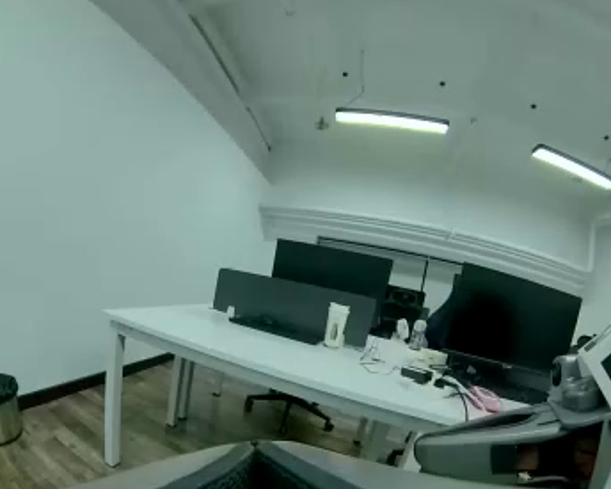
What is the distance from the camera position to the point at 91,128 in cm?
129.7

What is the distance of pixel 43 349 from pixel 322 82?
3.653 meters

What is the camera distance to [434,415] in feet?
1.929

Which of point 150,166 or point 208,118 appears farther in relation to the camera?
point 208,118

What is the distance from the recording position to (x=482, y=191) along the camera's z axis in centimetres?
371.5

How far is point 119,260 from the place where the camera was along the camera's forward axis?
5.180ft

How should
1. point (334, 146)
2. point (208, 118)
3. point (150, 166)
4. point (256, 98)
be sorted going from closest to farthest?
point (150, 166), point (208, 118), point (256, 98), point (334, 146)

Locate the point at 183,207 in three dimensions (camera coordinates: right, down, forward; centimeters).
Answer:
(-105.4, -36.8, 226.1)

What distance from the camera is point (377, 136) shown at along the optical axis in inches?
157.15

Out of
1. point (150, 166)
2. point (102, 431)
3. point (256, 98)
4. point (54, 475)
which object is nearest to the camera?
point (54, 475)

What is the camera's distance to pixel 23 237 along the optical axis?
0.924 meters

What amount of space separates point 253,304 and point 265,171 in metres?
3.346

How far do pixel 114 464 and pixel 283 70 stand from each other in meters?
3.846

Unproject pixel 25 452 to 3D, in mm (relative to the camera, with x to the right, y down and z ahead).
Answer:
(-1238, 866, 545)

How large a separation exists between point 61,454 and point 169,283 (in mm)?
1590

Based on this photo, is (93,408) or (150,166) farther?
(150,166)

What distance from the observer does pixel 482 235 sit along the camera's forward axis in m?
3.601

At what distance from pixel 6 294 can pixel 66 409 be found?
0.766 meters

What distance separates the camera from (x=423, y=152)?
12.994 ft

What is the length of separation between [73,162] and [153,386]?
1637mm

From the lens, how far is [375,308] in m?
1.212

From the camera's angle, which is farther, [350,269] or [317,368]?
[350,269]

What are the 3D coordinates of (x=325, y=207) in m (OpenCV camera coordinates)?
(0.303, -0.552, 4.113)
